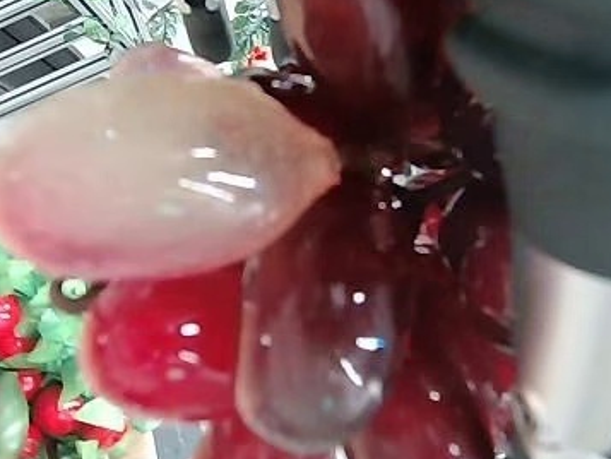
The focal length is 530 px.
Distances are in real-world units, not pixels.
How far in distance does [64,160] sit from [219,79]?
2.5 cm

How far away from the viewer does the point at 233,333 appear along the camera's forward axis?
86mm

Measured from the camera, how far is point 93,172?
7.7 centimetres

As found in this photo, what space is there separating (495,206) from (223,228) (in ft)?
0.15

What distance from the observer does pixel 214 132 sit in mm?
76

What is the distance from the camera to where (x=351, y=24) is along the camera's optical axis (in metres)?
0.08

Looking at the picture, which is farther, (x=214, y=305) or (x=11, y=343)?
(x=11, y=343)

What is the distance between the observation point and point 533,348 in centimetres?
7.2

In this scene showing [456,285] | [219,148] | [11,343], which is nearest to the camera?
[219,148]

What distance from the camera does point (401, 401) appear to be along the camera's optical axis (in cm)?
9.7

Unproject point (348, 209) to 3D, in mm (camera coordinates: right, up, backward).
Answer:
(7, 3, -80)

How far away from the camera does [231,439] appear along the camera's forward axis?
0.10 m

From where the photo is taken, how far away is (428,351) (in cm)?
9.9

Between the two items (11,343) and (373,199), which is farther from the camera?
(11,343)

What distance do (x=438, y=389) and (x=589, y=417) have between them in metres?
0.03

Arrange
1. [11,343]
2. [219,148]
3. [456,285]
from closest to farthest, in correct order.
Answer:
[219,148], [456,285], [11,343]

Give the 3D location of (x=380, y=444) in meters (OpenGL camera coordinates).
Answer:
(0.014, -0.039, -0.098)

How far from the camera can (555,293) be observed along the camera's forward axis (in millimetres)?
62

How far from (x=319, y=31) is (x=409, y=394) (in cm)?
6.4

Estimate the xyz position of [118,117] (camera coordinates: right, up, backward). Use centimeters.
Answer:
(-2.6, 1.6, -7.9)

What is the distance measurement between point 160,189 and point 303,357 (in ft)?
0.10
